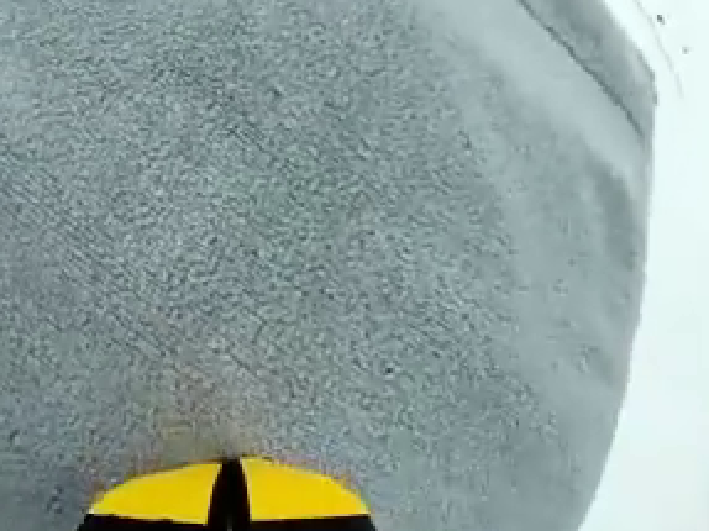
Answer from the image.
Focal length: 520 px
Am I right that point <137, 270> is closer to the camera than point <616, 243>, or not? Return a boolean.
true
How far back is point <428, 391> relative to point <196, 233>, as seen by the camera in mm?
24mm
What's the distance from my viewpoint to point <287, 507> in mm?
89mm
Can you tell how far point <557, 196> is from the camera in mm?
189mm
